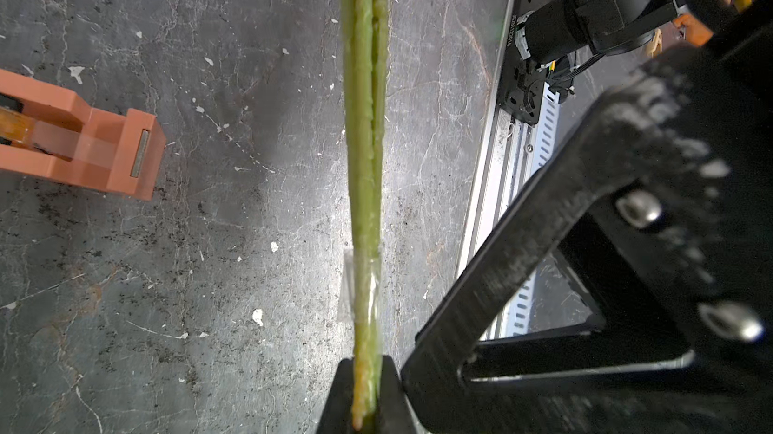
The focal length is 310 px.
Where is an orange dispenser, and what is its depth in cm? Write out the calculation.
Location: (0, 119)
Opposite edges: (23, 173), (46, 83)
Span in the image = √((46 - 23)² + (173 - 83)²) = 93 px
Physical span ≈ 4.3 cm
Depth = focal length × physical span / span in the image = 310 × 4.3 / 93 = 14.3 cm
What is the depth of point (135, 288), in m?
0.212
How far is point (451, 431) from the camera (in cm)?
7.1
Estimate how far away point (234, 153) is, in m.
0.245
